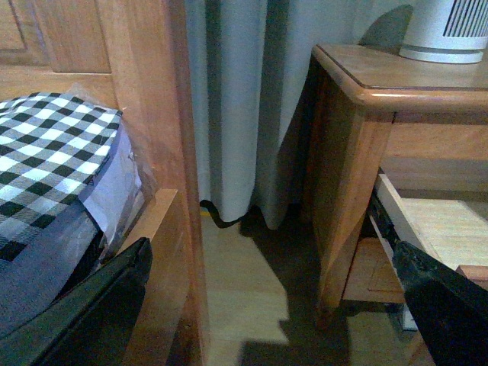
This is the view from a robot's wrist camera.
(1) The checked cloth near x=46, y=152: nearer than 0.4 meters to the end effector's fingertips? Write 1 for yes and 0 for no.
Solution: 1
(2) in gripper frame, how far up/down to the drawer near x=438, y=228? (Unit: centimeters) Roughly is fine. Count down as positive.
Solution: 16
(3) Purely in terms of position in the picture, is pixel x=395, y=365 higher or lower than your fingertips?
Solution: lower
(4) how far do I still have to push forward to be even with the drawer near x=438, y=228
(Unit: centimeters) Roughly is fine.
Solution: 22
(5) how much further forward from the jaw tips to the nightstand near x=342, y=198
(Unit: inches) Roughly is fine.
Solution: 12
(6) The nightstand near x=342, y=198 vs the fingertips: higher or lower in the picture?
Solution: higher
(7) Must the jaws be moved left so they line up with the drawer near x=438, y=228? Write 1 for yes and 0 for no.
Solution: 0
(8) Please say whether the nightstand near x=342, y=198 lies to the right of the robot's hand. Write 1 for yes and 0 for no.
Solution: 1
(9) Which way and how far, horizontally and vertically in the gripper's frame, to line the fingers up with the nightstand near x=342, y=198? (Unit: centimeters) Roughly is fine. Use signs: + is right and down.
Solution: 14, 17
